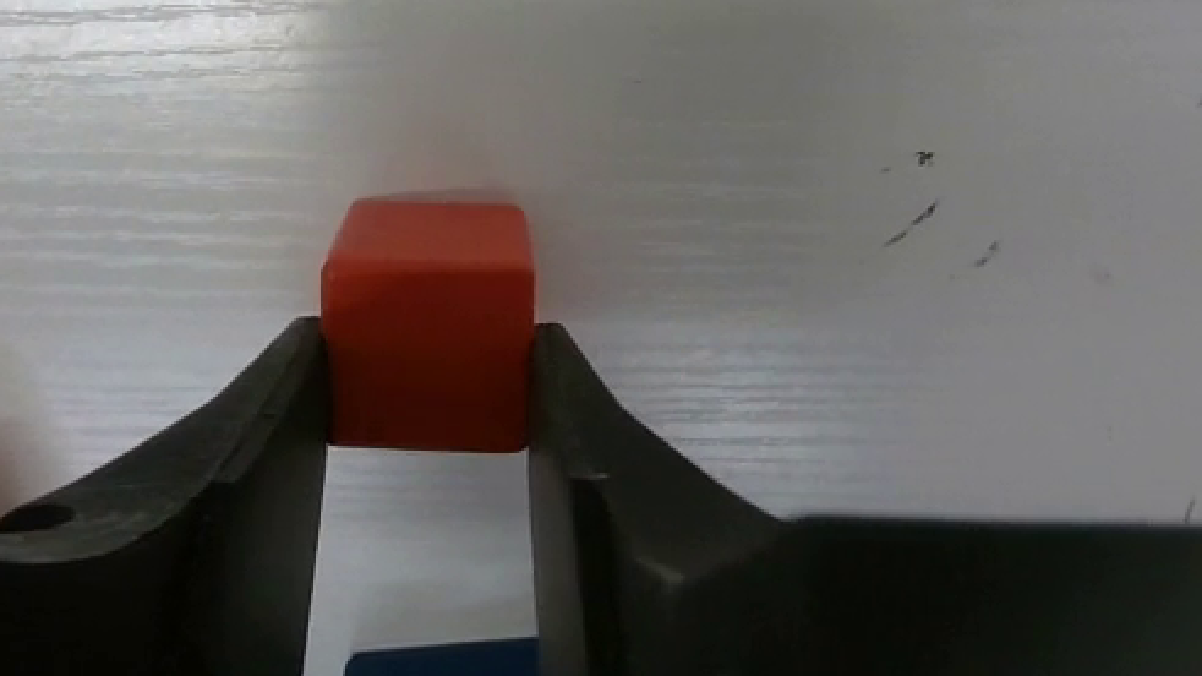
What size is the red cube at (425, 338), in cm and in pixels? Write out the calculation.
Actual size ≈ 4.0 cm
Opposite edges: (421, 448), (432, 199)
Apparent size = sqrt((432 - 421)^2 + (448 - 199)^2) = 249 px
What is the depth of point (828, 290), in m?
0.165
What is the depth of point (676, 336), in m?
0.168
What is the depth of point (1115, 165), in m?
0.158
